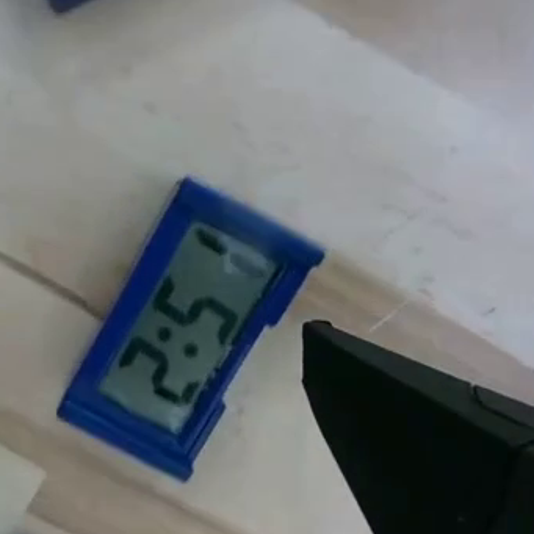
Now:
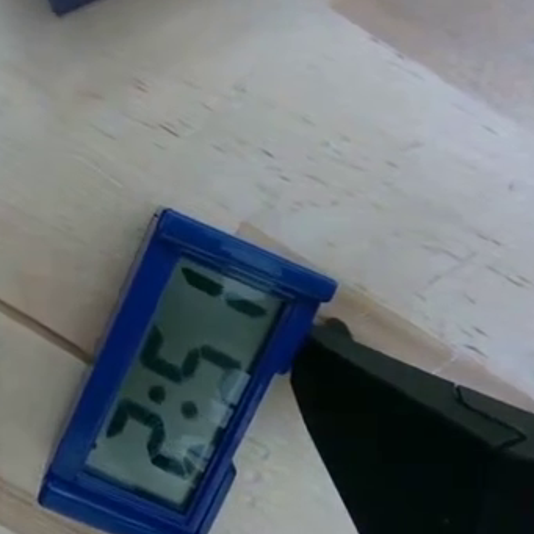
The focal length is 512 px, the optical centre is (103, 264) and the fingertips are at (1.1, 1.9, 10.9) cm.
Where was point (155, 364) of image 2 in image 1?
[166, 308]
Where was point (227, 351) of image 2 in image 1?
[227, 304]
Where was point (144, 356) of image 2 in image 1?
[157, 301]
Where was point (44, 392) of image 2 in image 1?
[56, 339]
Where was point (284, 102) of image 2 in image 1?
[256, 82]
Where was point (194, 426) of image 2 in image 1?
[194, 365]
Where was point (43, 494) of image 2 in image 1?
[61, 410]
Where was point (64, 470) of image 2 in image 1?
[82, 392]
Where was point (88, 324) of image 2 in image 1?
[93, 281]
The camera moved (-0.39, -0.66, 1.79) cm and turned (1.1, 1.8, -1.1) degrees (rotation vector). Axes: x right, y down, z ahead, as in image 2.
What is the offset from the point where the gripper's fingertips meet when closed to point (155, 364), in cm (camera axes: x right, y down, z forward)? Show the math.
Match in image 1: (166, 308)
Lens distortion: small
Without the rotation = (166, 308) rotated by (-1.1, -1.8, 1.1) degrees = (149, 319)
Disparity in y = 319 - 364 = -45 px
Pixels from centre = 319 - 264 = 55 px
Depth = (focal length × move down - pixels from centre × move ahead) / disparity = (512 × (-0.66) - 55 × 1.79) / (-45) = (-337.92 - 98.45) / (-45) = -436.37 / (-45) = 9.7 cm
Right of the camera = (x - centre x) × depth / focal length = (155 - 103) × 9.7 / 512 = 1.0 cm
Down from the camera = (y - centre y) × depth / focal length = (364 - 264) × 9.7 / 512 = 1.9 cm
Offset = (right, down, depth) - fingertips = (1.0, 1.9, 9.7) - (1.1, 1.9, 10.9) = (-0.1, 0.0, -1.2) cm
Is that point where the fingertips would close? yes
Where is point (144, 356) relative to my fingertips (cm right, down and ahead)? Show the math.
Match in image 1: (157, 301)
Lens distortion: small
Without the rotation = (157, 301) rotated by (-1.1, -1.8, 1.1) degrees = (140, 312)
Disparity in y = 312 - 356 = -44 px
Pixels from centre = 312 - 264 = 48 px
Depth = (focal length × move down - pixels from centre × move ahead) / disparity = (512 × (-0.66) - 48 × 1.79) / (-44) = (-337.92 - 85.92) / (-44) = -423.84 / (-44) = 9.6 cm
Right of the camera = (x - centre x) × depth / focal length = (144 - 103) × 9.6 / 512 = 0.8 cm
Down from the camera = (y - centre y) × depth / focal length = (356 - 264) × 9.6 / 512 = 1.7 cm
Offset = (right, down, depth) - fingertips = (0.8, 1.7, 9.6) - (1.1, 1.9, 10.9) = (-0.3, -0.2, -1.3) cm
Is that point where the fingertips would close? yes
